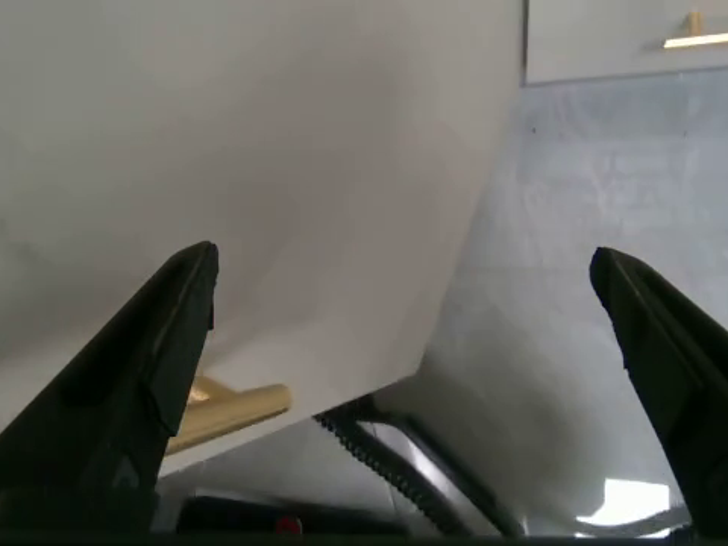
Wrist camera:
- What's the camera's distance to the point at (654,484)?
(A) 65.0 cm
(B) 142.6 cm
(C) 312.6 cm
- A
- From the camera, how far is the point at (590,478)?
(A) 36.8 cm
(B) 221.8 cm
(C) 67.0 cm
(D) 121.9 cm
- C
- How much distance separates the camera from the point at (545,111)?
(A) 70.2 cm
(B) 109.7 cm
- A
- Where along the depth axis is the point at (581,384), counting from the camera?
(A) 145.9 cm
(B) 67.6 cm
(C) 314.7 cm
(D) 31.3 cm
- B
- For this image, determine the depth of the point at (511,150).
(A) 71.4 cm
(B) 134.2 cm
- A
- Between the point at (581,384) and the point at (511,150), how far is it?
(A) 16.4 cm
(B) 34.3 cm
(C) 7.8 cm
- B
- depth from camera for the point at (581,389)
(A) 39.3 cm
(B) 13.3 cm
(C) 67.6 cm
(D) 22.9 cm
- C
